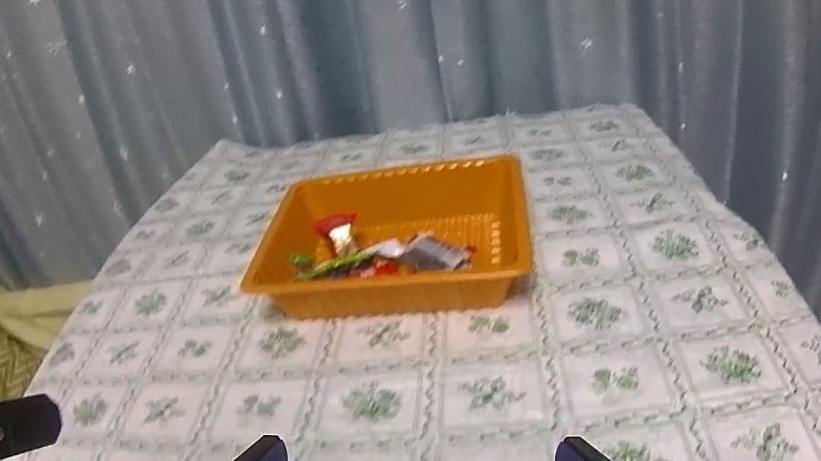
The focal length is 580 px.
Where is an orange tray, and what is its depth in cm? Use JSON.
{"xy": [471, 201], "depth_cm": 66.3}
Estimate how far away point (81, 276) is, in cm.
127.1
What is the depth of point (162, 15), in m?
0.878
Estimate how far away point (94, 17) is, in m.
0.867
